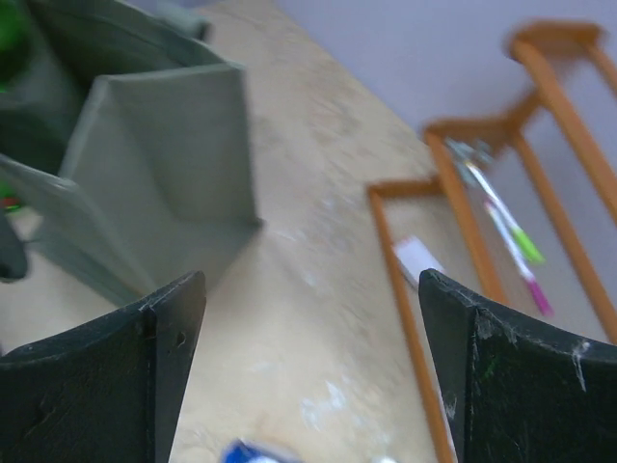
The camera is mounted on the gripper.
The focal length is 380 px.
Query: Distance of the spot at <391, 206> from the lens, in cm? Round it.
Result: 62 cm
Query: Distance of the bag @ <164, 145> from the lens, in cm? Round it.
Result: 34 cm
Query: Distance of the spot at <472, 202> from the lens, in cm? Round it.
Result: 46 cm
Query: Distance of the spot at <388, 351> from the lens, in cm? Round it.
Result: 51 cm
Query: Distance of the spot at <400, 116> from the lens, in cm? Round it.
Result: 72 cm
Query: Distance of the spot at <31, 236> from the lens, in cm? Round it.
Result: 51 cm
